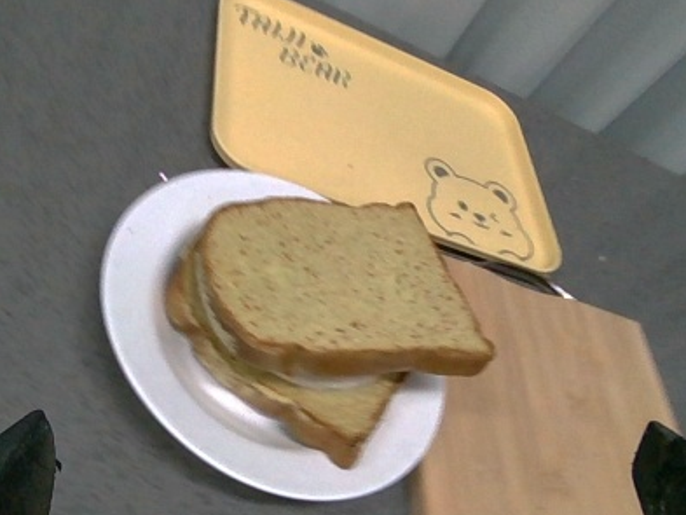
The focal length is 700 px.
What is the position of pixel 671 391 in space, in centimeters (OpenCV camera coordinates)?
(26.0, 10.8, 57.1)

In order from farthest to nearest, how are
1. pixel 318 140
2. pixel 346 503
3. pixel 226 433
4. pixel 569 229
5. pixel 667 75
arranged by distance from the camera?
pixel 667 75 → pixel 569 229 → pixel 318 140 → pixel 346 503 → pixel 226 433

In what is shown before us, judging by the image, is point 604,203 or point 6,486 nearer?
point 6,486

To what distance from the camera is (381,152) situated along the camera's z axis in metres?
0.572

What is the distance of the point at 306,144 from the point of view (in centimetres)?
52.4

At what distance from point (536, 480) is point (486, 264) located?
0.577ft

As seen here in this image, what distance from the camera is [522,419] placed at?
0.443 meters

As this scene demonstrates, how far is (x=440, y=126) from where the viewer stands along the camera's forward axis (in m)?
0.649

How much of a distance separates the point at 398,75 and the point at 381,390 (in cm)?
38.5

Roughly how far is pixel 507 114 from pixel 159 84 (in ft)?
1.198

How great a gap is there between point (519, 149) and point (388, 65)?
14.6 cm

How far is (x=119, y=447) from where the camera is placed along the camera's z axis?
12.04 inches

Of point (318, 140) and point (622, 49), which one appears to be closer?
point (318, 140)

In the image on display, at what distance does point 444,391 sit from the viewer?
1.306 feet

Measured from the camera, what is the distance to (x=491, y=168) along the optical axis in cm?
64.8

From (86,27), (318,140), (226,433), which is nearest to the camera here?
(226,433)

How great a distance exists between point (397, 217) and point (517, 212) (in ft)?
0.805

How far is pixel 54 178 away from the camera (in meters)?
0.383

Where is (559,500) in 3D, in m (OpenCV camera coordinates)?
(0.129, 0.145, 0.419)

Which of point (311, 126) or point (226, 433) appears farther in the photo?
point (311, 126)

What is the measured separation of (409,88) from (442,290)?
33.4cm

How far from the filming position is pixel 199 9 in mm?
569

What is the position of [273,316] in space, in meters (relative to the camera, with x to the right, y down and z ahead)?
(-0.032, 0.027, 0.318)
